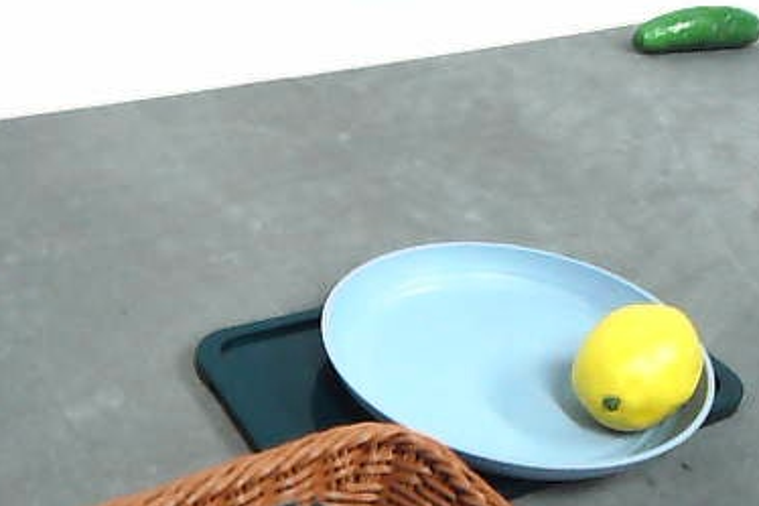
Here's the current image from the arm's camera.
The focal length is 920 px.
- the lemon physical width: 6.7 cm.
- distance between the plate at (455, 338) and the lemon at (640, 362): 11.3 cm.
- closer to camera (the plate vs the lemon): The lemon.
